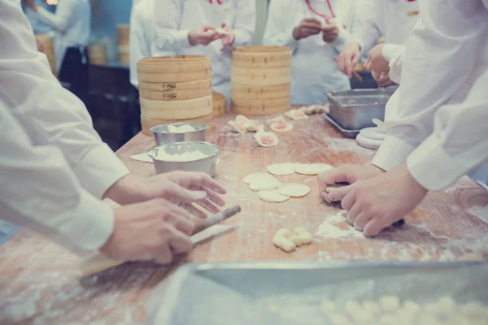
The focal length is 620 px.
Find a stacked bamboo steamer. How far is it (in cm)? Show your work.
Pixel: (175, 90)
Edges: (141, 103), (211, 76)
Span in pixels = √((211 − 141)² + (103 − 76)²) = 75 px
Actual span ≈ 22.7 cm
Depth = focal length × actual span / span in pixels = 620 × 22.7 / 75 = 187.7 cm
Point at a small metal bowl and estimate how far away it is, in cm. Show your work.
Pixel: (186, 166)
Edges: (151, 158), (216, 157)
Span in pixels = √((216 − 151)² + (158 − 157)²) = 65 px
Actual span ≈ 15.8 cm
Depth = focal length × actual span / span in pixels = 620 × 15.8 / 65 = 150.7 cm
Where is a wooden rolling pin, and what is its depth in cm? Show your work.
Pixel: (107, 262)
Edges: (81, 270), (239, 210)
Span in pixels = √((239 − 81)² + (270 − 210)²) = 169 px
Actual span ≈ 32.0 cm
Depth = focal length × actual span / span in pixels = 620 × 32.0 / 169 = 117.4 cm
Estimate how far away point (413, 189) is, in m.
1.23
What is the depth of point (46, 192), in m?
1.10
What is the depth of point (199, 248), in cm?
123.3
